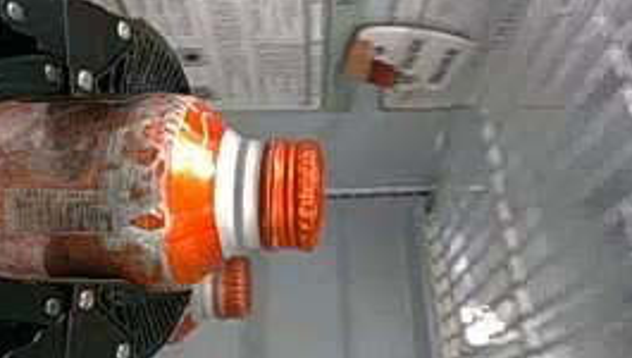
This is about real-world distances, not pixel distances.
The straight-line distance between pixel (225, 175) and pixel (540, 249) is 0.18 metres.
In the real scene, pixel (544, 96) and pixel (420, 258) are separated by 0.27 metres, point to point.
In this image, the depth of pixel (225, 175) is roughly 0.15 metres.
